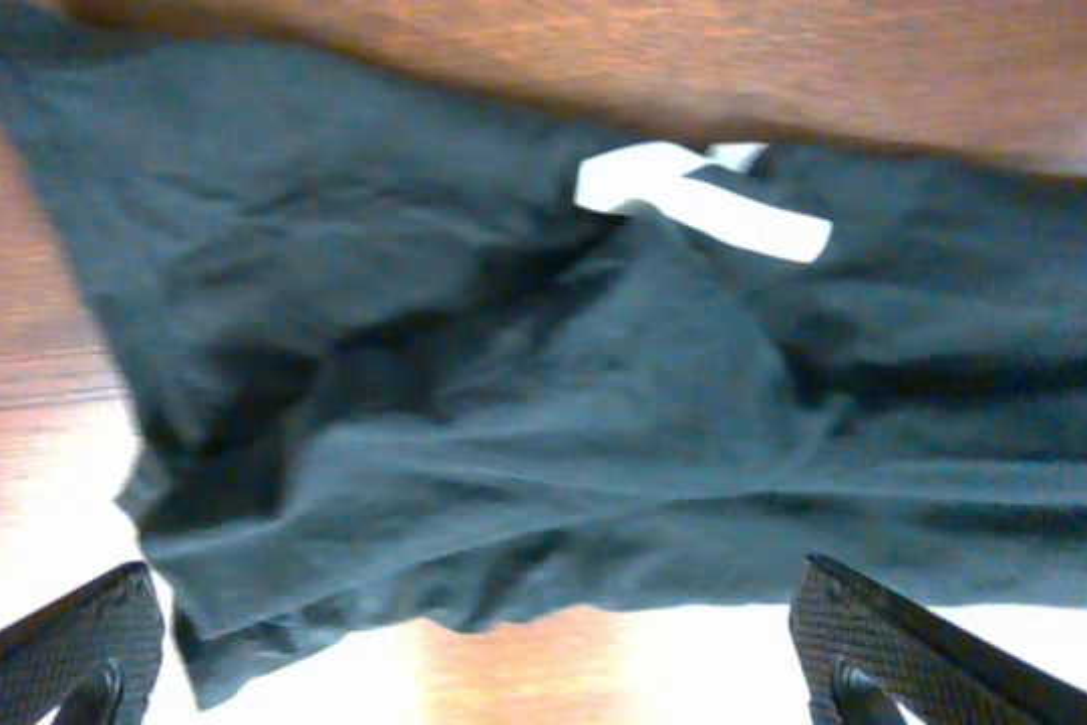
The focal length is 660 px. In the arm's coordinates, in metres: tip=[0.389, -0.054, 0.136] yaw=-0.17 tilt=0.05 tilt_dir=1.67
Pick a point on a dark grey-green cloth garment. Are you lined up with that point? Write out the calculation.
Dark grey-green cloth garment: pixel (437, 403)
Where the gripper would land: (483, 337)
Error right in the image ≈ -0.012 m
Error up in the image ≈ -0.016 m
Image right, in the arm's axes = (cos(yaw), sin(yaw)) = (cos(-0.17), sin(-0.17)) = (0.986, -0.169)
Image up, in the arm's axes = (-sin(yaw), cos(yaw)) = (0.169, 0.986)
Move = error right × image right + error up × image up = -0.012 × (0.986, -0.169) + (-0.016) × (0.169, 0.986) = (-0.015, -0.014) m
New position = tip + move = (0.389, -0.054) + (-0.015, -0.014) = (0.374, -0.068) m
Length of the move = √((-0.015)² + (-0.014)²) = 0.021 m
Lined up (within 0.02 m)? 0.021 ≥ 0.02, so no
